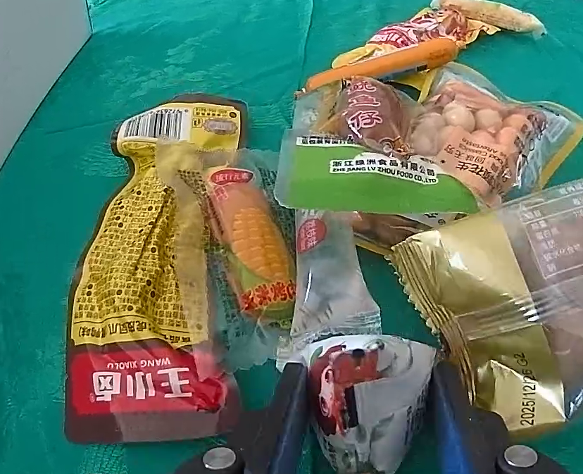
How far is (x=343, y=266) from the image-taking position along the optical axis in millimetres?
137

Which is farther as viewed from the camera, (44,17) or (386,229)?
(44,17)

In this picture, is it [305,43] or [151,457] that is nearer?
[151,457]

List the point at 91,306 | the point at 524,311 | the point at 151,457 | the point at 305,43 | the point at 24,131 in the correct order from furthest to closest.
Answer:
1. the point at 305,43
2. the point at 24,131
3. the point at 91,306
4. the point at 151,457
5. the point at 524,311

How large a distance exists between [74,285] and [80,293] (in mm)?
17

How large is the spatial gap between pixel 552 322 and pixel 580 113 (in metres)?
0.23

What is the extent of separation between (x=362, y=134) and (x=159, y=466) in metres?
0.13

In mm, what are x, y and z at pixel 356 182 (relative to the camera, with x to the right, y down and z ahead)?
(20, -17, 134)

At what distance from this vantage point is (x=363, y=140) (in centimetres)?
15.4

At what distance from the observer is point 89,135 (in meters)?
0.23

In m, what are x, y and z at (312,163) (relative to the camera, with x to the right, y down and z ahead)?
(0.007, -0.024, 0.139)

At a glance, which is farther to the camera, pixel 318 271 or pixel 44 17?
pixel 44 17

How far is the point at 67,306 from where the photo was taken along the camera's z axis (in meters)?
0.16

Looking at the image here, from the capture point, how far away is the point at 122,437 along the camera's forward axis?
11.9cm

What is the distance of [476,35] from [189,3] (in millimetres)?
254

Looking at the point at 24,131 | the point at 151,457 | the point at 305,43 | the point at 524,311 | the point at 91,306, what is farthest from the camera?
the point at 305,43

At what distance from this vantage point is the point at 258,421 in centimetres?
8.7

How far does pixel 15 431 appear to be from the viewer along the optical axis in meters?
0.12

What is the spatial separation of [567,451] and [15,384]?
0.656ft

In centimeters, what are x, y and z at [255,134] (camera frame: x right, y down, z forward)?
(-2.0, -5.2, 21.9)

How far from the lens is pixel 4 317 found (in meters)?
0.15

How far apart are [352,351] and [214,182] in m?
0.10

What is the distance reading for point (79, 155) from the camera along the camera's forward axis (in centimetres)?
21.5
